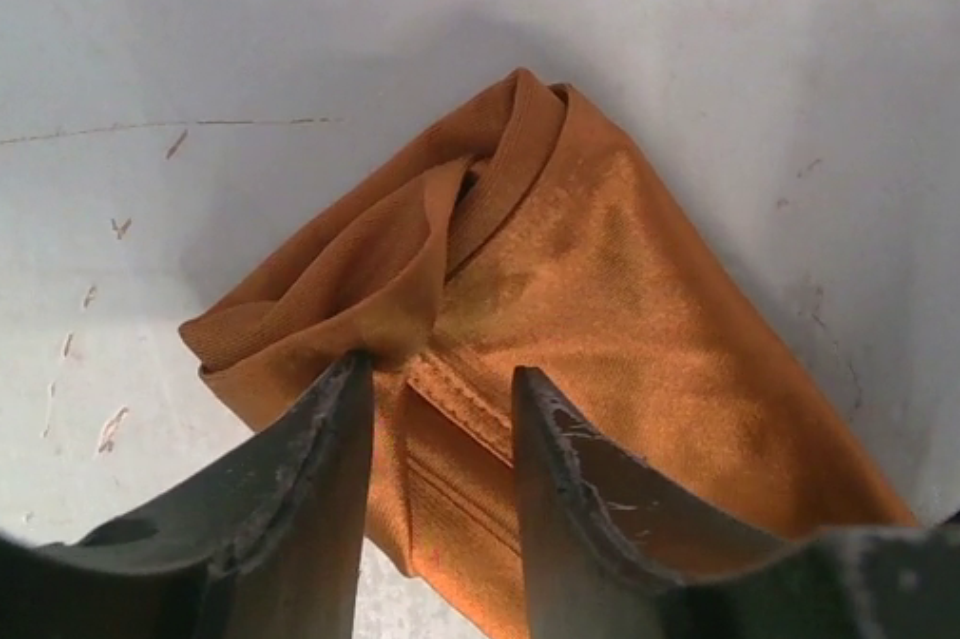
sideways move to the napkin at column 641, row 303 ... 4.1 cm to the right
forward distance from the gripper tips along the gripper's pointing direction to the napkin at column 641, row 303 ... 2.0 cm
